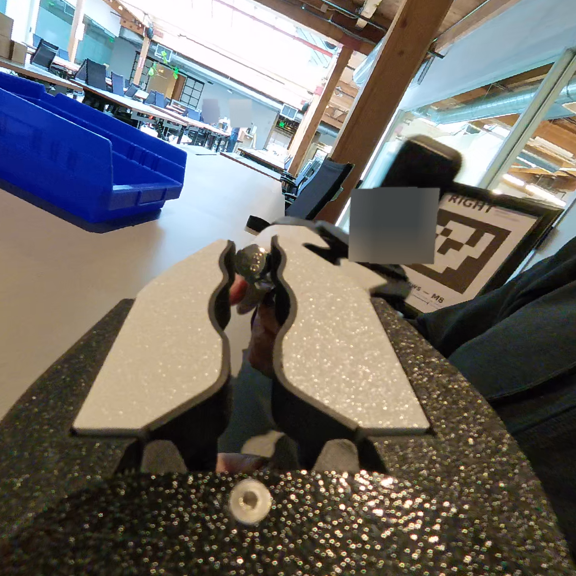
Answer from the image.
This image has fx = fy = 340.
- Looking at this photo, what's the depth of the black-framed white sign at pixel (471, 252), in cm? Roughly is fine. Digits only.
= 72
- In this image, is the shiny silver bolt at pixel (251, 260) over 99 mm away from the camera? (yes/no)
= Yes
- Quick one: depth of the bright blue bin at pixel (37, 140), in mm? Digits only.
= 343
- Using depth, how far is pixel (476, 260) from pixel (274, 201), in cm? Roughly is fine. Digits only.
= 78
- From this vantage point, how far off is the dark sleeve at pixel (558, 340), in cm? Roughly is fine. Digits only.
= 25
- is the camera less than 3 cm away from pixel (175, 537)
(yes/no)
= No
